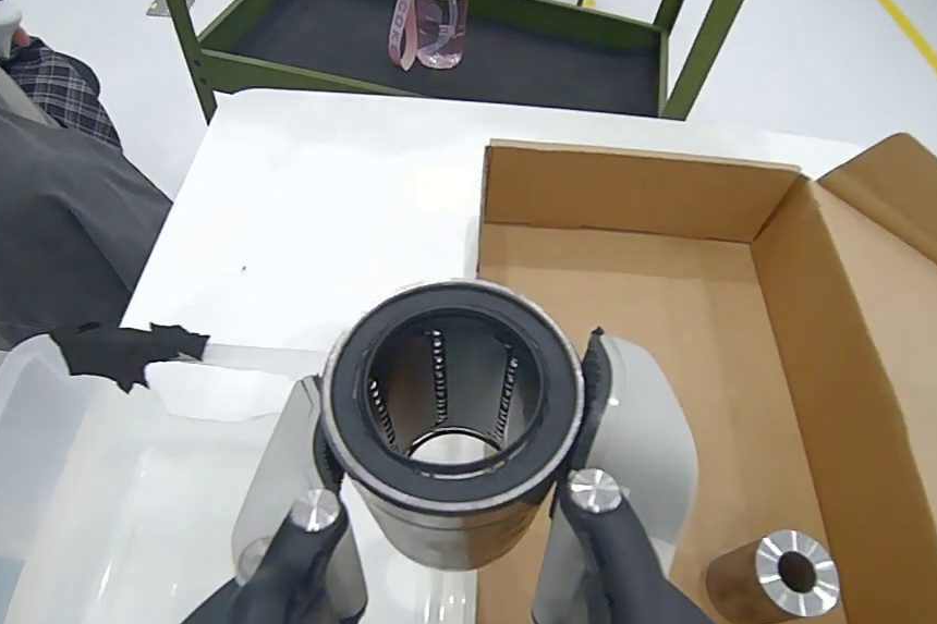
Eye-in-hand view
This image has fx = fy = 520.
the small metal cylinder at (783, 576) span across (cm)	3.7
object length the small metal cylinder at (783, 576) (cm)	6.0
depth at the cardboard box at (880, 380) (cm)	26.2
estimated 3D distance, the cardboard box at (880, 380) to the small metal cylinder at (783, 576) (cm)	11.6
